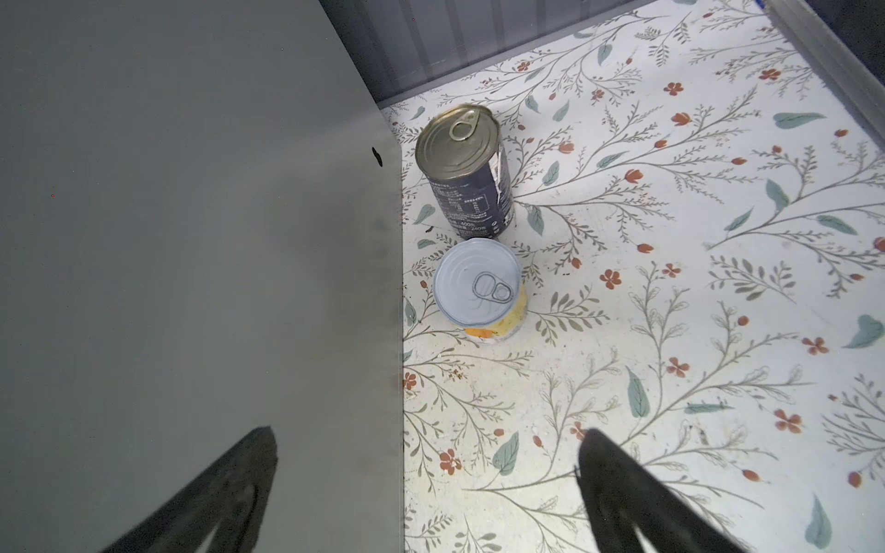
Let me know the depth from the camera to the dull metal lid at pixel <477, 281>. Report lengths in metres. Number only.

0.26

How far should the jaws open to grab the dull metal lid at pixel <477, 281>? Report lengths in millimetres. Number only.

73

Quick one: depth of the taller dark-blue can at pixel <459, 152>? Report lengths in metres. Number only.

0.26

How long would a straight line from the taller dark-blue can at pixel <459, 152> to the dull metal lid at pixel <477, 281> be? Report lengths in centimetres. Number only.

10

